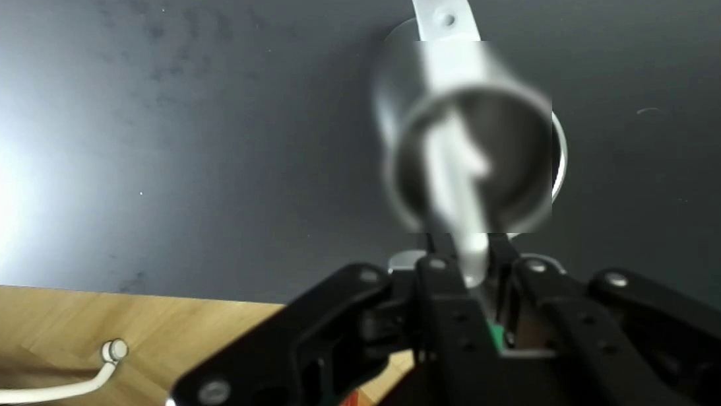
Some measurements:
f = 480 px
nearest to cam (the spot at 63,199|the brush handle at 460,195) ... brush handle at 460,195
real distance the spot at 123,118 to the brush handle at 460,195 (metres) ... 0.40
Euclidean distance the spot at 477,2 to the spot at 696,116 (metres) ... 0.24
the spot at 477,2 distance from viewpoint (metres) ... 0.41
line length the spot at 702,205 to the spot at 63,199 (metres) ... 0.65
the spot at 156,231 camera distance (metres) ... 0.52
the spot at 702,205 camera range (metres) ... 0.49
